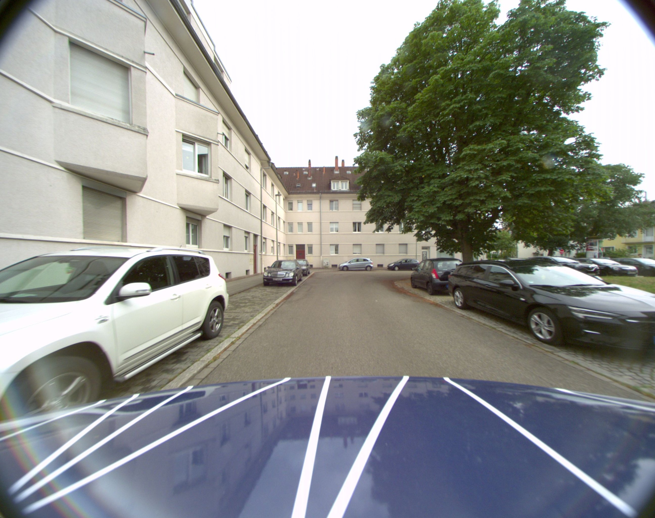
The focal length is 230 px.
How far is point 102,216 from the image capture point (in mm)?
6310

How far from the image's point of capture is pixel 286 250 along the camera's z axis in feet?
104

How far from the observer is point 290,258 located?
3159cm

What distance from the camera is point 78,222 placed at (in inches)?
222

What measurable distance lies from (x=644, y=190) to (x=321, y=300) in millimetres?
49369

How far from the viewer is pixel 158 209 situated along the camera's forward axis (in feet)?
26.6

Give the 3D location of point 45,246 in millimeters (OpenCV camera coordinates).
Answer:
(-6051, -321, 4916)

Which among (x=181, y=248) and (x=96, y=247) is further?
(x=181, y=248)

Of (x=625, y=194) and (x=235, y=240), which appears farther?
(x=625, y=194)

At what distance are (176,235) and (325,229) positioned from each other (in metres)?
23.3

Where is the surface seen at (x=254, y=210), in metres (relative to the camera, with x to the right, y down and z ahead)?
(-5.89, -4.00, 18.18)

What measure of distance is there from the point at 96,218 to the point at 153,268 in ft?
16.0

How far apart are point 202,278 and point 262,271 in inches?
634

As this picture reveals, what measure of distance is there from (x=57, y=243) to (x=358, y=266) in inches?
961

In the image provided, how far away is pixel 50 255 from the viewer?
5.01 m

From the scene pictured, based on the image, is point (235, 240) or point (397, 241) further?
point (397, 241)

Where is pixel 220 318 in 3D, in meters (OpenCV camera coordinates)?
(-2.21, 1.15, 4.69)

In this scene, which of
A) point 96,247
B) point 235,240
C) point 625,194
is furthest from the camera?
point 625,194

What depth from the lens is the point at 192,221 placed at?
1032cm

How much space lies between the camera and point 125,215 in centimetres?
684

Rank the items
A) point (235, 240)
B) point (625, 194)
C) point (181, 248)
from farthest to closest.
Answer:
point (625, 194) → point (235, 240) → point (181, 248)

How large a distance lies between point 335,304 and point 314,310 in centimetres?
106

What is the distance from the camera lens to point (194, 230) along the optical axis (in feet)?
35.3
